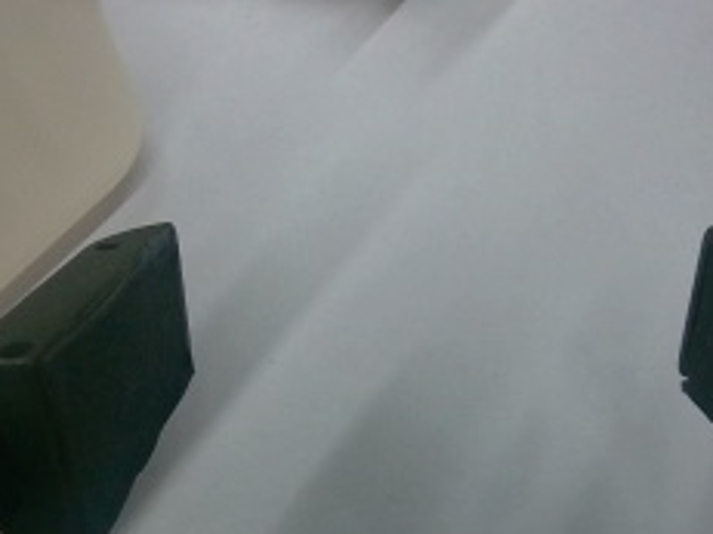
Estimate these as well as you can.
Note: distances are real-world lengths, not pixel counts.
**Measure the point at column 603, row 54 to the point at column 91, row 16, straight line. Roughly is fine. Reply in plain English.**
Close to 0.13 m.

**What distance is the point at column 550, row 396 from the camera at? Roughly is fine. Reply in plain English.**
I'd say 0.13 m.

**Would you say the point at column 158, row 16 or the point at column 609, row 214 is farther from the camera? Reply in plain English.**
The point at column 158, row 16 is further.

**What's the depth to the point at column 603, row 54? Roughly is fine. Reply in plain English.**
Estimated at 0.18 m.

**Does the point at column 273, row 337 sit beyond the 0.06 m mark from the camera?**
Yes

